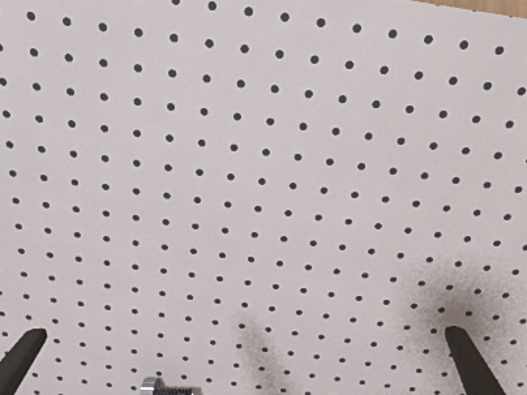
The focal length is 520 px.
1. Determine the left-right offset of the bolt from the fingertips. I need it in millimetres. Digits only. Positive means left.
68
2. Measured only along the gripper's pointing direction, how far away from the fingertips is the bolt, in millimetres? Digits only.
126
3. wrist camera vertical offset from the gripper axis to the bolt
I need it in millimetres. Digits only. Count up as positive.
-157
